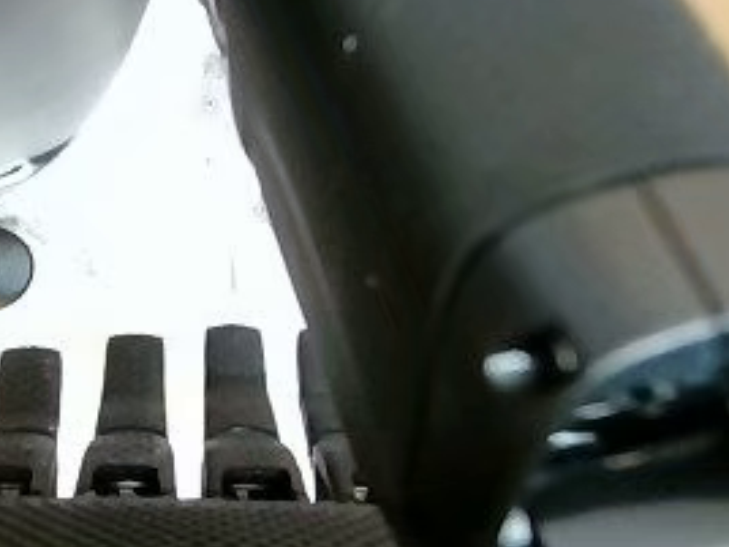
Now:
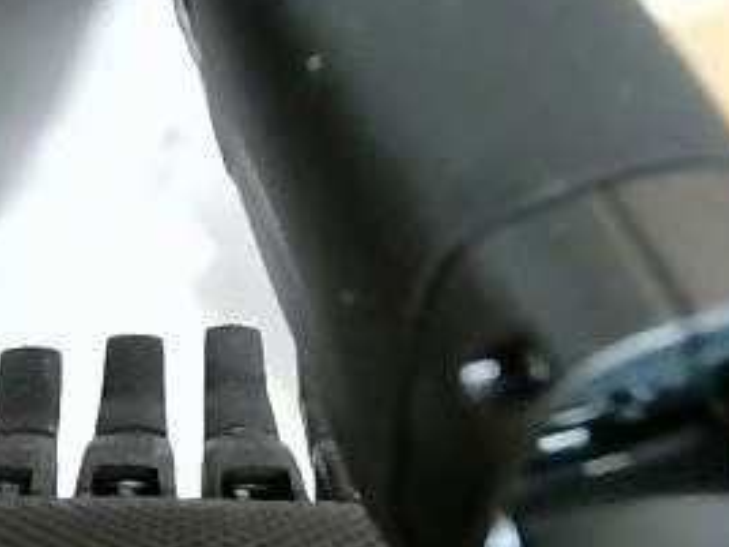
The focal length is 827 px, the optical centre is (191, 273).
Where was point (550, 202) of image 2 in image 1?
on the gripper
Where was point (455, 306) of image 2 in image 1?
on the gripper
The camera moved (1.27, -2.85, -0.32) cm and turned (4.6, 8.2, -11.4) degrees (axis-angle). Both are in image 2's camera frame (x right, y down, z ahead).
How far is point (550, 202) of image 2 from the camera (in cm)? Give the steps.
Same point in image 1: it moves with the camera, so can't triangulate
Estimated depth: about 5.2 cm
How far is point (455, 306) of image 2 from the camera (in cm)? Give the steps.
Same point in image 1: it moves with the camera, so can't triangulate
Estimated depth: about 5.3 cm
